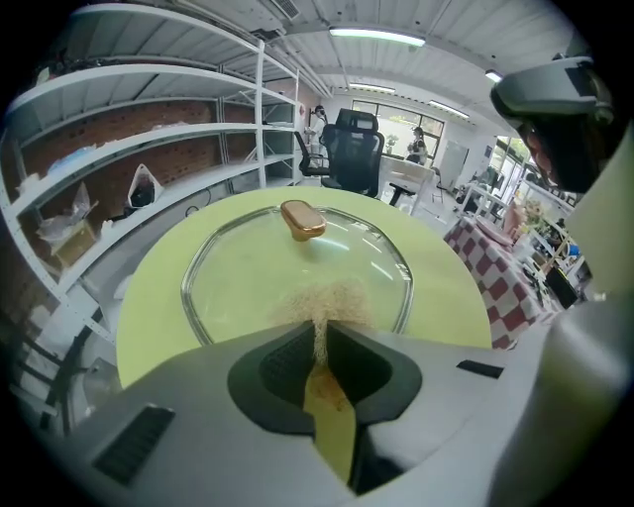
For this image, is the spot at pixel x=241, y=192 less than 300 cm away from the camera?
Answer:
yes
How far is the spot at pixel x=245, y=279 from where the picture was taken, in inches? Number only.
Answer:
7
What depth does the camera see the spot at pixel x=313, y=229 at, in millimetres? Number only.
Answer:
142
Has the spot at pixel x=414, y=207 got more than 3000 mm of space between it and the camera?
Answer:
no
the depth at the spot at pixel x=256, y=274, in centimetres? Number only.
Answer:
18
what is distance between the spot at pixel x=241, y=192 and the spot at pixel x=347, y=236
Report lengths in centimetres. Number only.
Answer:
218
